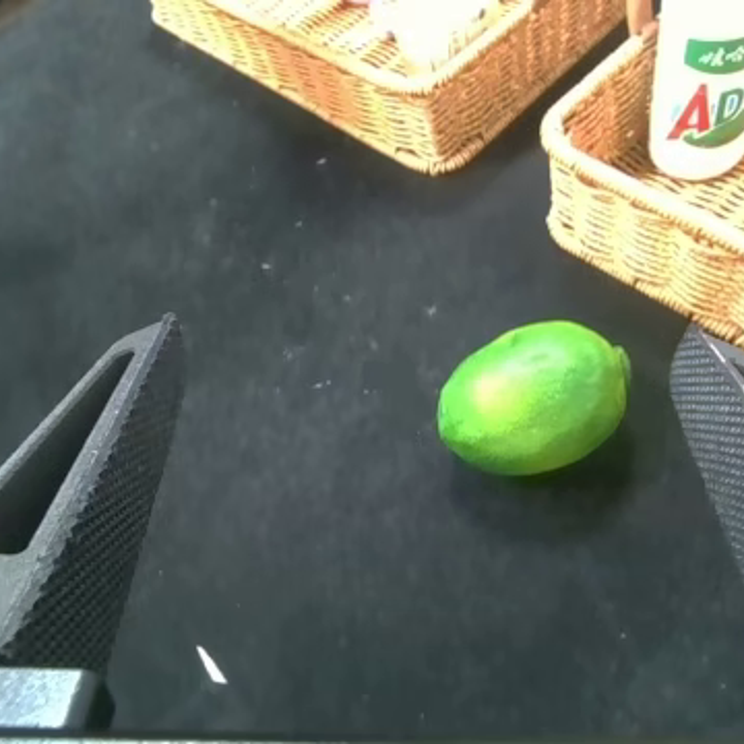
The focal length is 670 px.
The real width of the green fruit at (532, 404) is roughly 7.6 cm.
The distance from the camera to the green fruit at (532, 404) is 27.0 cm.
